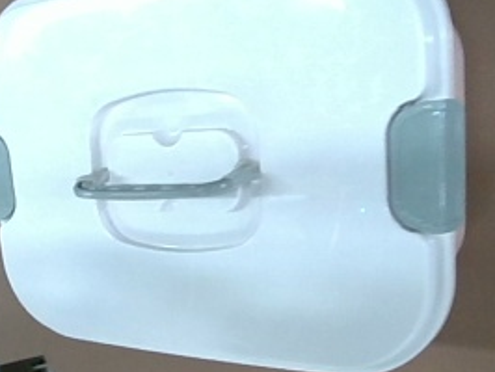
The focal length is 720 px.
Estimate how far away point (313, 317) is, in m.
0.41
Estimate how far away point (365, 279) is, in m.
0.38
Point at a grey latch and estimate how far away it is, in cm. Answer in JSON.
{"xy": [425, 136], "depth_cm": 34.8}
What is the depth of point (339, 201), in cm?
38.2
